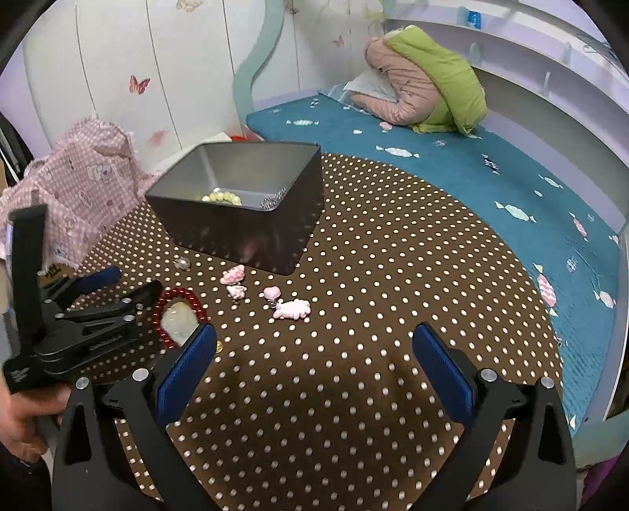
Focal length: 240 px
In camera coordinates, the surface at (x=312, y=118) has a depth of 43.2 inches.
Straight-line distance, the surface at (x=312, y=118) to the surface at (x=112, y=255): 44.9 inches.
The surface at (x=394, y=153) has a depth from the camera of 32.8 inches.
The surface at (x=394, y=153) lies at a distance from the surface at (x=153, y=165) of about 50.1 inches.
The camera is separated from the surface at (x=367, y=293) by 7.0 inches.
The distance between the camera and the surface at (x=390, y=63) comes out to 33.2 inches.
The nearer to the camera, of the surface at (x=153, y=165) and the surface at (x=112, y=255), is the surface at (x=112, y=255).
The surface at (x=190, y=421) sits 4.8 inches from the camera.
